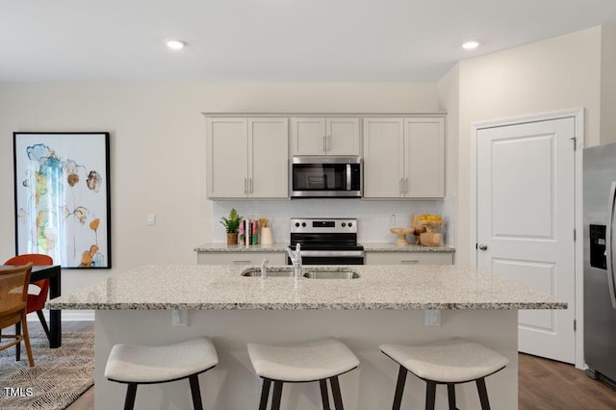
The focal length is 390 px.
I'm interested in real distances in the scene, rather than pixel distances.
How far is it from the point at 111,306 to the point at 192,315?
1.39ft

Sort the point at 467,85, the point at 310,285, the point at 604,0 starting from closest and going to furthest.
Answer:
1. the point at 310,285
2. the point at 604,0
3. the point at 467,85

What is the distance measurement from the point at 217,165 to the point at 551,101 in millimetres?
3048

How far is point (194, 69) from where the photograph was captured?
3963mm

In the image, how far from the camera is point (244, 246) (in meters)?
3.96

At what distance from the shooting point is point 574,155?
3098 mm

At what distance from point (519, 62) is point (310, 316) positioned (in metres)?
2.91

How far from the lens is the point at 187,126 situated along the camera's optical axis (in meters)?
4.36

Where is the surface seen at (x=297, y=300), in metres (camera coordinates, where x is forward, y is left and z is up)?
(1.68, 0.04, -0.41)

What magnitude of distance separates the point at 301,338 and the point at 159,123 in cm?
328

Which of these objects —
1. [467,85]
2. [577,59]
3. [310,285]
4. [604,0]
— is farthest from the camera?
[467,85]

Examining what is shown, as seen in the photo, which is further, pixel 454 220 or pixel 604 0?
pixel 454 220

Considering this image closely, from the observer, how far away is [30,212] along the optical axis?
4297mm

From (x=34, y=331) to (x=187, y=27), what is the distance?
10.9 feet

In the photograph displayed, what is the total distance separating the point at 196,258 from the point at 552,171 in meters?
3.43

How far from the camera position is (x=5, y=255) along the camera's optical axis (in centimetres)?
433

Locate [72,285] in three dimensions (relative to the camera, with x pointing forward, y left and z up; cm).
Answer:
(436, 261, -89)

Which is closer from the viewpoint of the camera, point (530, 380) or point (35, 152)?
point (530, 380)

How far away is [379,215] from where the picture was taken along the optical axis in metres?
4.37

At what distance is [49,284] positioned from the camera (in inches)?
138

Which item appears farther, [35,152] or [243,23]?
[35,152]

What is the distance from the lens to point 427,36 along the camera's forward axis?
3.17 m

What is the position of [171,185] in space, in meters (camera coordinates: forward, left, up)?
(4.36, 1.51, 0.22)
